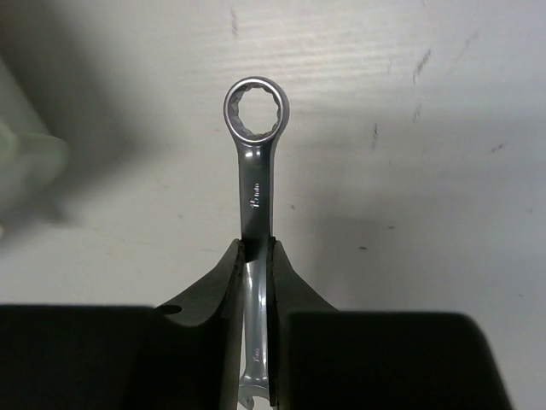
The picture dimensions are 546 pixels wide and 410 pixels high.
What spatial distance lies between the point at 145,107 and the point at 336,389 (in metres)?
0.226

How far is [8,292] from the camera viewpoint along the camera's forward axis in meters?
0.313

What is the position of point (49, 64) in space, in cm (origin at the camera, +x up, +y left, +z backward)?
(10.0, 15.4, -22.7)

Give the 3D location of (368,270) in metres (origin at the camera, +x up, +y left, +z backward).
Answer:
(-0.039, -0.061, -0.215)

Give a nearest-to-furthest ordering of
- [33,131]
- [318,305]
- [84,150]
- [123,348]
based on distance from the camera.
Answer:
1. [123,348]
2. [318,305]
3. [33,131]
4. [84,150]

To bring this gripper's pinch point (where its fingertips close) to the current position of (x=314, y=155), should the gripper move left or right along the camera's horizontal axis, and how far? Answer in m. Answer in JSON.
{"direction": "right", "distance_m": 0.031}

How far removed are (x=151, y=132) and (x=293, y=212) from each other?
109 millimetres

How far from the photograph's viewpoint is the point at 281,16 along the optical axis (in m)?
0.183

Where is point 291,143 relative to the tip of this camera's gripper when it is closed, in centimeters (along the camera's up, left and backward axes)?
(5.7, -1.7, -5.3)

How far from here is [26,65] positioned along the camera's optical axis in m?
0.232

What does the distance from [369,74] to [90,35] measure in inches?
7.02

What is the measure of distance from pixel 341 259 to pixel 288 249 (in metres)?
0.035

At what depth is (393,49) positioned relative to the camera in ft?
0.571

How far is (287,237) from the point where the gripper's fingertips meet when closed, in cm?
7.5

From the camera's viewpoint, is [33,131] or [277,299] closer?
[277,299]

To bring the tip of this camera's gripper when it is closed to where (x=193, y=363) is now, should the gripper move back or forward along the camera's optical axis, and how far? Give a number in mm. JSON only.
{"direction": "back", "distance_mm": 96}

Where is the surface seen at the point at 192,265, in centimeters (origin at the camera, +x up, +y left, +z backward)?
(-4.1, 6.0, -24.9)

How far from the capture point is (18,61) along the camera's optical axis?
0.232 meters

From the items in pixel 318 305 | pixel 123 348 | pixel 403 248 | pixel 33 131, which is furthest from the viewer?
pixel 403 248

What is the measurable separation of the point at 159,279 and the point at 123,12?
185 mm

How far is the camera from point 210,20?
0.631ft

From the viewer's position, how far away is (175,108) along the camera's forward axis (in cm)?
21.4

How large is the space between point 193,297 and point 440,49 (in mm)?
171

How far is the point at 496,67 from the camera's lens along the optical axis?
165mm

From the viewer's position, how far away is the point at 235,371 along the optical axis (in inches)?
3.56

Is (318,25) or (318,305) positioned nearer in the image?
(318,305)
